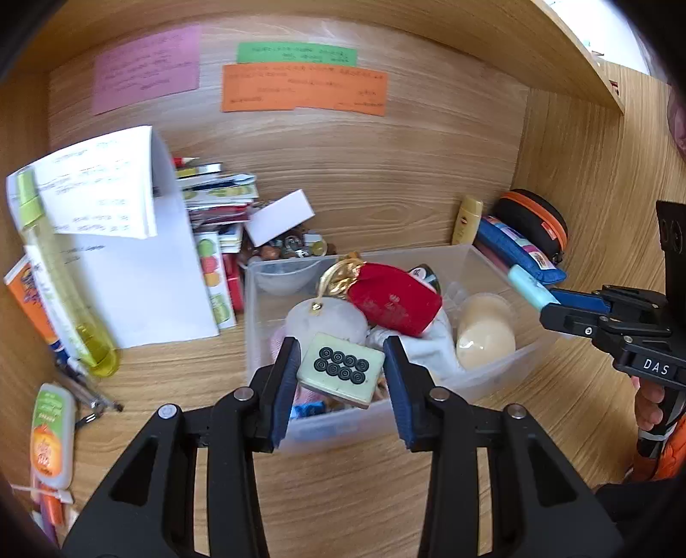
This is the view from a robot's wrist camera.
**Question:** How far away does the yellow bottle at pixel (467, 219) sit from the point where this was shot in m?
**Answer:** Around 0.404 meters.

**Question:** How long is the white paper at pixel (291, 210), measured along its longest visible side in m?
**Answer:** Around 0.071 meters.

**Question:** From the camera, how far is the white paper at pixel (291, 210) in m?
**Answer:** Around 0.267 meters.

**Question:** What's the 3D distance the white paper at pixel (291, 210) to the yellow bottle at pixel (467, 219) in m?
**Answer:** Around 0.300 meters.

